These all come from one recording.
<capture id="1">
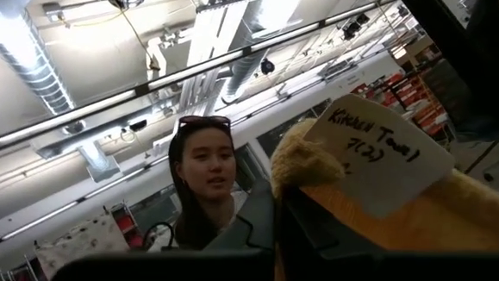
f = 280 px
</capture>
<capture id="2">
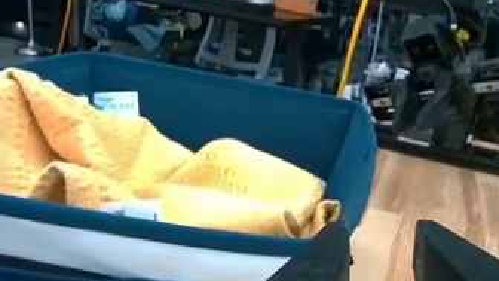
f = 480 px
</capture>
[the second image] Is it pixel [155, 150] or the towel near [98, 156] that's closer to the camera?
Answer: the towel near [98, 156]
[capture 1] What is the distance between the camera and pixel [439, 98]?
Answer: 242.0 cm
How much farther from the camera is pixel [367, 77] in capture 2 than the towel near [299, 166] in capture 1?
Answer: 52.1 cm
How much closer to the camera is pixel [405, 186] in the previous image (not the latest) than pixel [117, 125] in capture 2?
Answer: 27.4 cm
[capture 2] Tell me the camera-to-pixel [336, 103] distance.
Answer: 46.4 cm
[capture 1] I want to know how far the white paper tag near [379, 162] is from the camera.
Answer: 10.6 cm
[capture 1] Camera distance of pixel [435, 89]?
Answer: 244.6 cm
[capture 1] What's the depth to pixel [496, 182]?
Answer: 213.8 cm
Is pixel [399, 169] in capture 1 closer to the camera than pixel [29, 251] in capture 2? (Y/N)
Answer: Y
